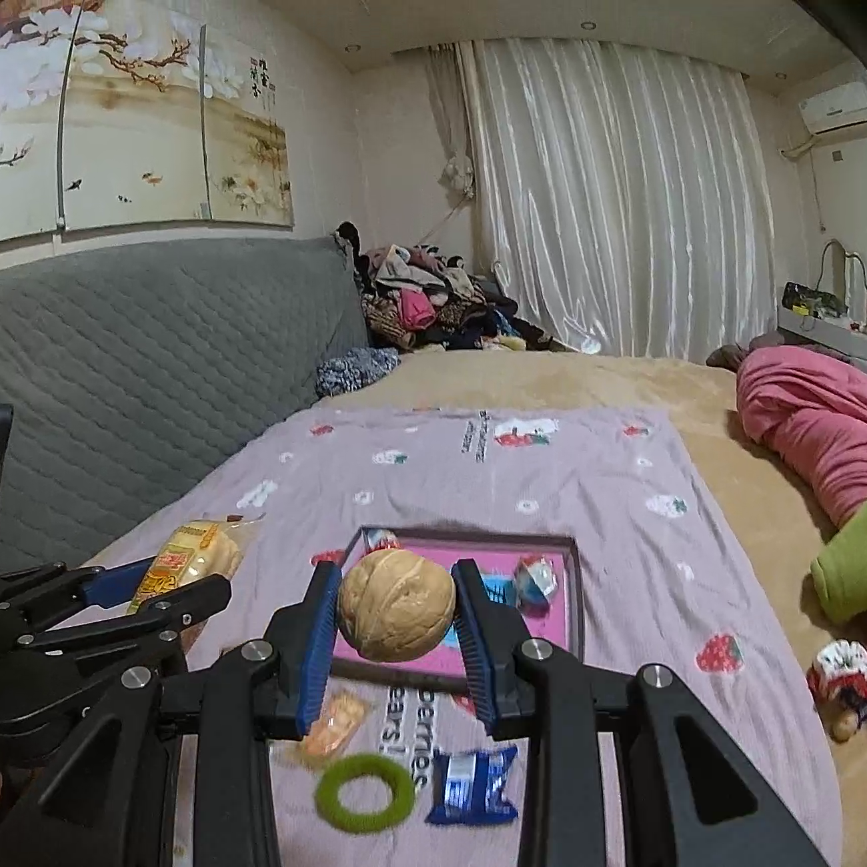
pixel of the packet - (189,556)
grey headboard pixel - (101,374)
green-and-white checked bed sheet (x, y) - Not in view
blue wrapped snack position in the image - (471,787)
